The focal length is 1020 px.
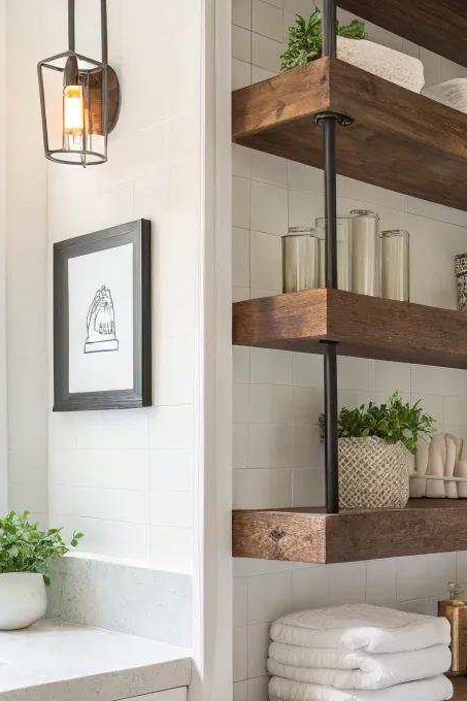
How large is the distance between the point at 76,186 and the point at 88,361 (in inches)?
14.9

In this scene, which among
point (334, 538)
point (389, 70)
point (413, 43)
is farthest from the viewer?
point (413, 43)

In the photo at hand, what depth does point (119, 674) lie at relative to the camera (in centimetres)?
161

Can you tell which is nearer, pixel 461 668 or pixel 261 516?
pixel 261 516

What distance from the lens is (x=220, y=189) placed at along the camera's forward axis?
1.88 m

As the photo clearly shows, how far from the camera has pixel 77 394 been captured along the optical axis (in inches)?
82.2

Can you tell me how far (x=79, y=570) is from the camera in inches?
80.5

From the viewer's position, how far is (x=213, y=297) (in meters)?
1.84

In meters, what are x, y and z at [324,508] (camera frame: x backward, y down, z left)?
(-1.97, 0.31, -0.18)

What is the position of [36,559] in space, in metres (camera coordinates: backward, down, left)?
(-1.95, 0.41, 0.38)

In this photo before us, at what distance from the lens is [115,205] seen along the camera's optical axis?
205 centimetres

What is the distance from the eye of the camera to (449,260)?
2.53m

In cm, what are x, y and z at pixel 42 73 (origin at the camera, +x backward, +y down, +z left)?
(-207, -54, 37)

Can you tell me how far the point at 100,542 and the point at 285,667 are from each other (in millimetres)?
448

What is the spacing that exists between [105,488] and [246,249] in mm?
548

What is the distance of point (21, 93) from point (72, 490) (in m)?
0.85

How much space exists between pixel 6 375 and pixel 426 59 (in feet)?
4.14

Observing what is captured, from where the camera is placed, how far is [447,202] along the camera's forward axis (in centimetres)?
249

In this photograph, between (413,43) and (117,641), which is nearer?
(117,641)

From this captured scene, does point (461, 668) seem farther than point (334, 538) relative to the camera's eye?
Yes

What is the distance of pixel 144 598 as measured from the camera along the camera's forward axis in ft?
6.15

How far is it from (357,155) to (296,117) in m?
0.28

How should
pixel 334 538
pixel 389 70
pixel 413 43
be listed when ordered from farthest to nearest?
pixel 413 43
pixel 389 70
pixel 334 538
